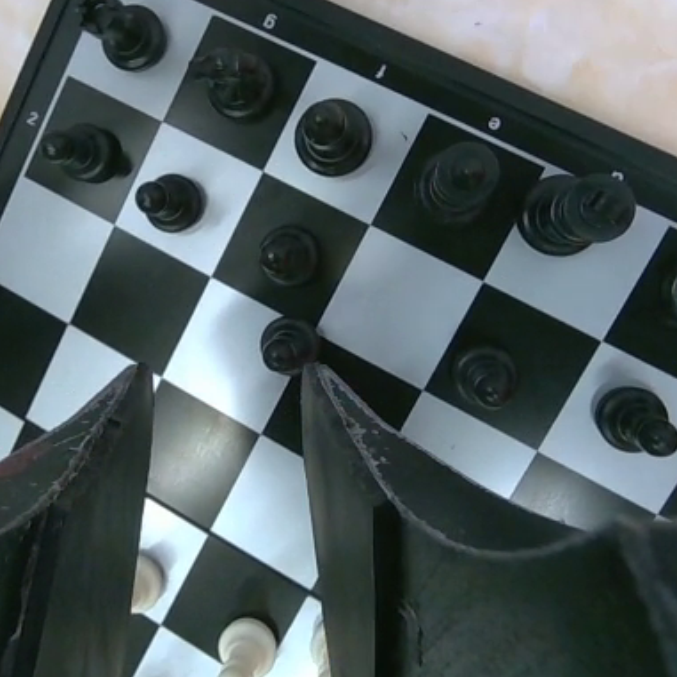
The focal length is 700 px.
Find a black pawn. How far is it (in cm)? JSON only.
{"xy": [629, 416], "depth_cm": 15.9}
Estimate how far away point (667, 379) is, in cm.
16.7
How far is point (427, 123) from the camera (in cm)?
17.6
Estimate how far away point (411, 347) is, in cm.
17.9
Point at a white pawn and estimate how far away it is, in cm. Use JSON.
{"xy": [247, 644], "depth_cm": 18.7}
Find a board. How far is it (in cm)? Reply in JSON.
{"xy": [57, 288], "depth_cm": 20.0}
